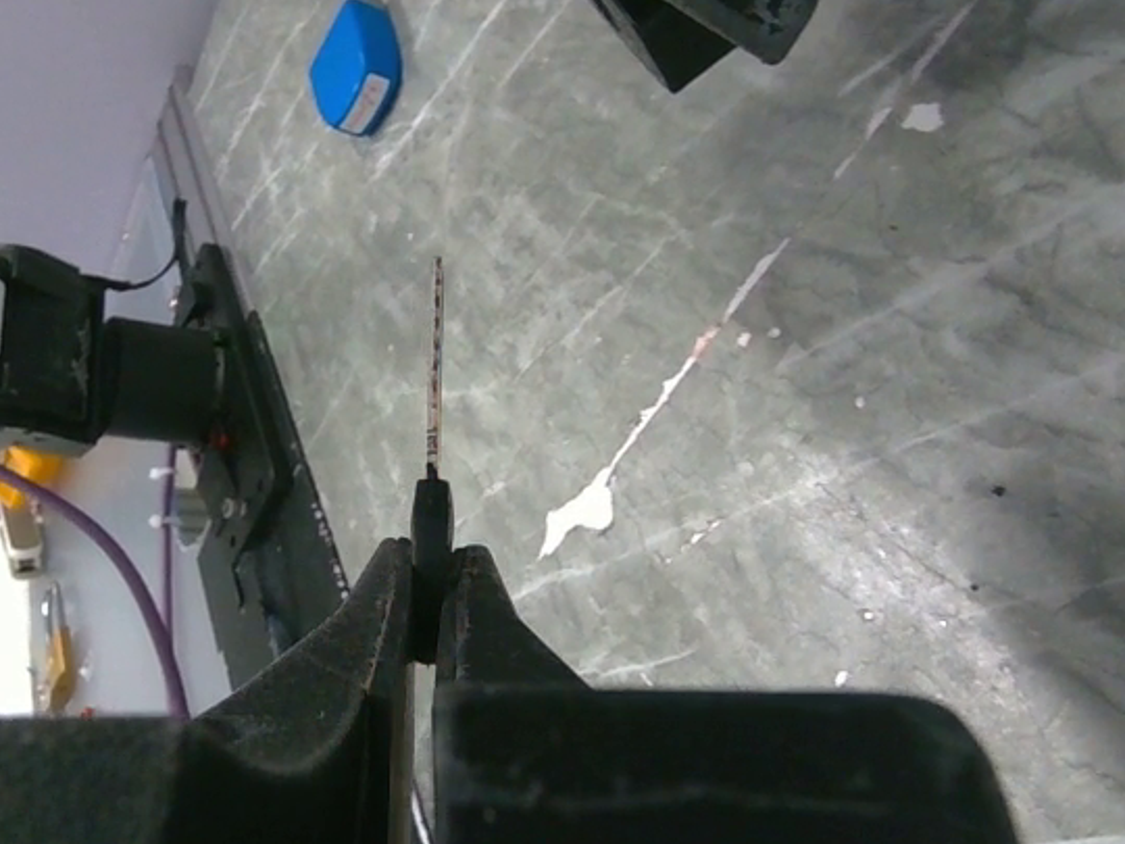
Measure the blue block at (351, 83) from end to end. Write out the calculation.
True size ≈ 5.5 cm
Endpoints: (330, 128), (388, 10)
Size in pixels = √((388 - 330)² + (128 - 10)²) = 131 px
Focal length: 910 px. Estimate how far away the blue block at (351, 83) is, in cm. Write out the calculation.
Depth = focal length × true size / size in pixels = 910 × 5.5 / 131 = 38.2 cm
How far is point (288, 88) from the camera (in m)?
0.481
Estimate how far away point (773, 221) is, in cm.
21.6
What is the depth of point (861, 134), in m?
0.199
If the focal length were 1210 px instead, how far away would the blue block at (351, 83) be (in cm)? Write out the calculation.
Depth = focal length × true size / size in pixels = 1210 × 5.5 / 131 = 50.8 cm
